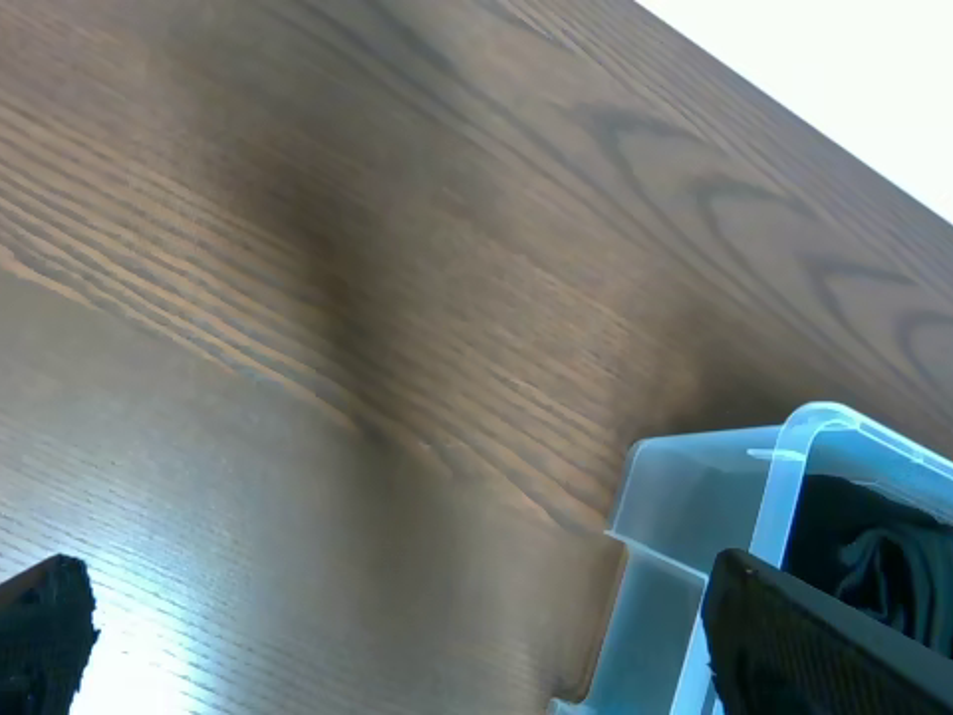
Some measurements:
> Is the separation between the black garment at [906, 567] and the tool tip below 23 cm? (Y/N)
N
